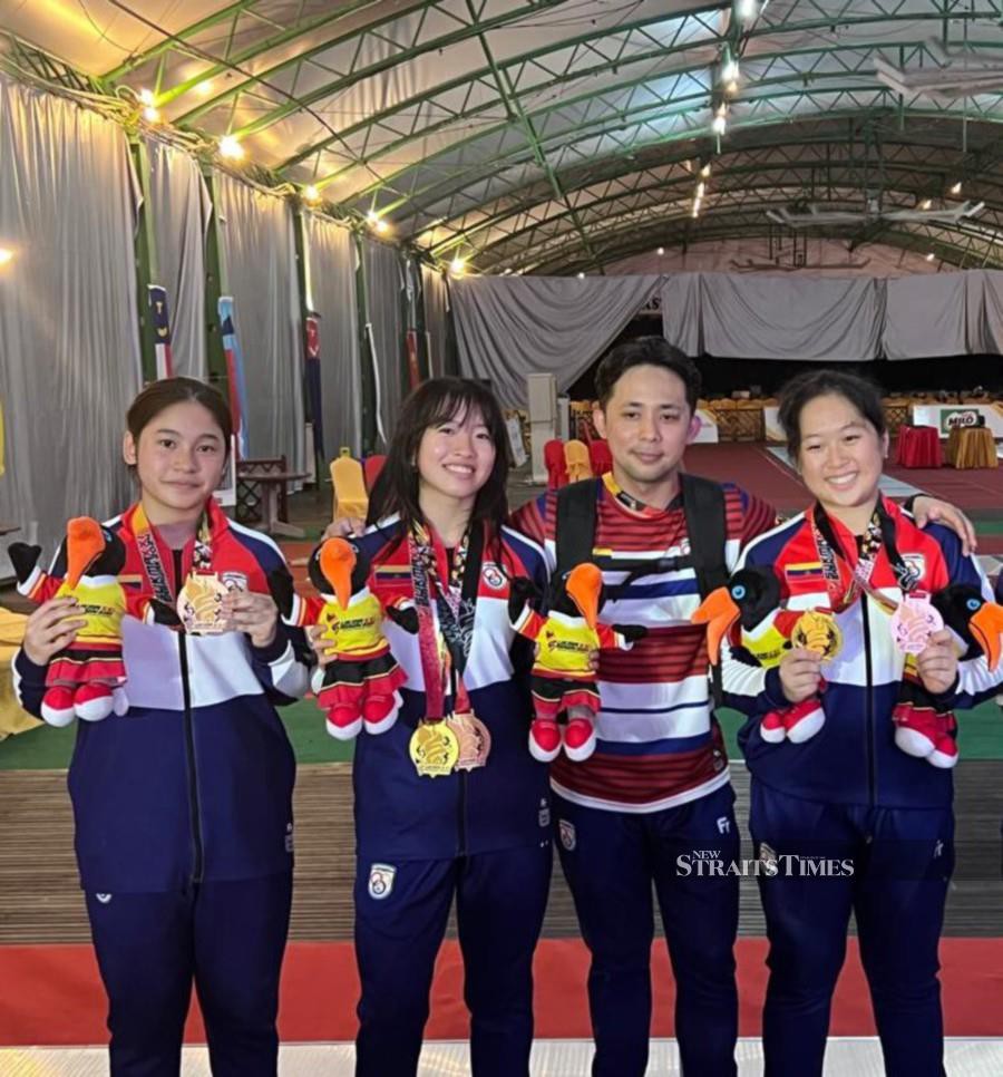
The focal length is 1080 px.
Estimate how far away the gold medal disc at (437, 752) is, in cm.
174.4
